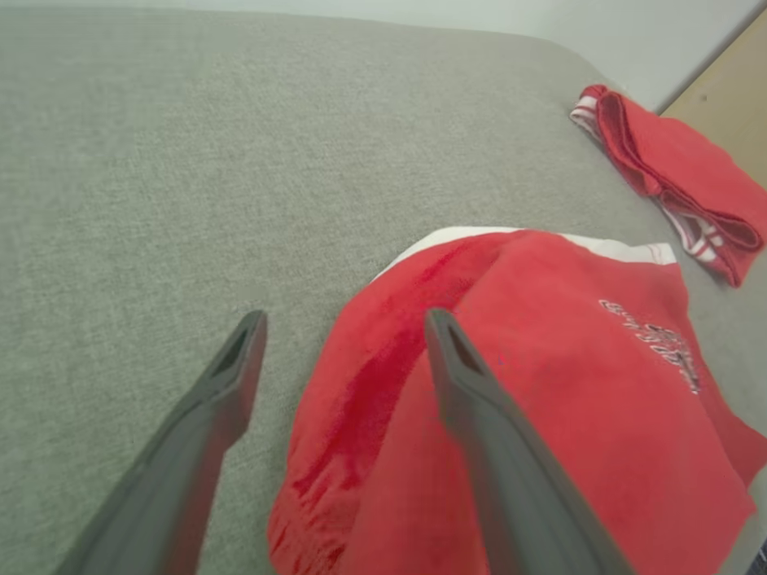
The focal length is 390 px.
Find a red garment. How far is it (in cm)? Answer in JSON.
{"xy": [727, 217], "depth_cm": 26.6}
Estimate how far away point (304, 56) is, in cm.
25.2
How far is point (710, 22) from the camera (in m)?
0.759
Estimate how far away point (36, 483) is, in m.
0.105
